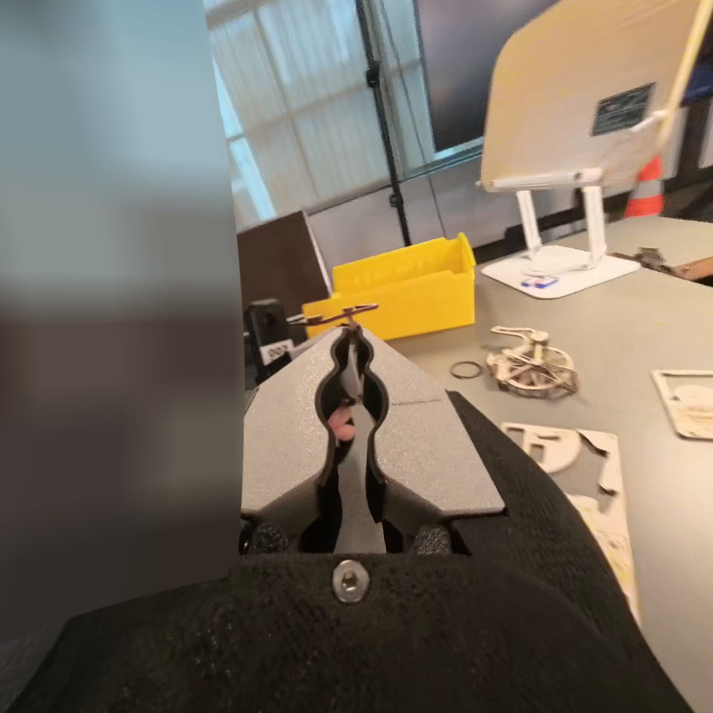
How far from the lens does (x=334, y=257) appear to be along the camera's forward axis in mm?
2889

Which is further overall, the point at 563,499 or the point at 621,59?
the point at 621,59

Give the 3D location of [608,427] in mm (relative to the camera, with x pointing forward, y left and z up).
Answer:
(292, -230, -65)

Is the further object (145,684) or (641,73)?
(641,73)

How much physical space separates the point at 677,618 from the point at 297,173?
302.9 centimetres

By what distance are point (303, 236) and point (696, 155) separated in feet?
7.599

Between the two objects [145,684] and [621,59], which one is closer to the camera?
[145,684]

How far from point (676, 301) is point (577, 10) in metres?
0.411

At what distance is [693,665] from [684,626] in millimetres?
18

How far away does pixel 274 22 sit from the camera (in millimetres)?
2195

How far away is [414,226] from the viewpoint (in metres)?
2.733

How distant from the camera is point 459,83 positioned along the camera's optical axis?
120.3 centimetres

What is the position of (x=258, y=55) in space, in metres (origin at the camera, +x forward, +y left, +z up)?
(2.278, 0.696, 2.128)

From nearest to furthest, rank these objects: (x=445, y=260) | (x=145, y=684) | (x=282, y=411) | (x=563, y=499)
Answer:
1. (x=145, y=684)
2. (x=563, y=499)
3. (x=282, y=411)
4. (x=445, y=260)

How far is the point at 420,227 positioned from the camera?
9.012ft

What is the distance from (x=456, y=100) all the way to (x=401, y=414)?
5.093 ft

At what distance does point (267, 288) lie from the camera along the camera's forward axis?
2.849m

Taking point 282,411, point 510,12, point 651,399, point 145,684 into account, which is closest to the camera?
point 145,684

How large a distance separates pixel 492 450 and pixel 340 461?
0.295 metres

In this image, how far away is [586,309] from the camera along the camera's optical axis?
1.508 ft

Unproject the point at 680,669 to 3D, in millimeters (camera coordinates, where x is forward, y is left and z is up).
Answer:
(164, -167, -161)

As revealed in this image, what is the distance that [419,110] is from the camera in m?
2.432

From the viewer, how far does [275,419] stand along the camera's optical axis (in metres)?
0.086
